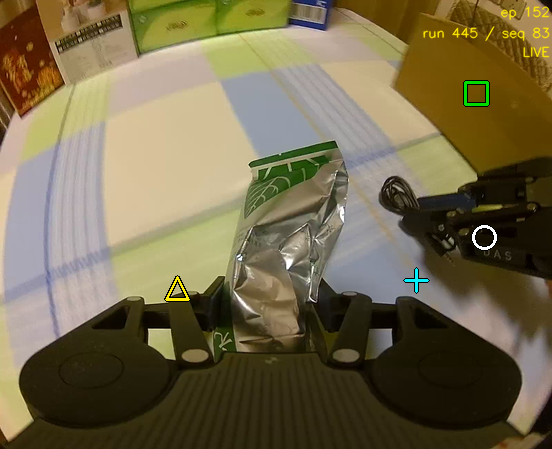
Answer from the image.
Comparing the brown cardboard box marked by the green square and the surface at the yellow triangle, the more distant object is the brown cardboard box marked by the green square.
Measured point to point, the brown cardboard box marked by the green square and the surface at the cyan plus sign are two hundred twenty-six millimetres apart.
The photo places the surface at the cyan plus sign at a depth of one hundred eighty-four millimetres.
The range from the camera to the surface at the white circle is one hundred fourteen millimetres.
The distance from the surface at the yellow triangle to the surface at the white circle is two hundred four millimetres.
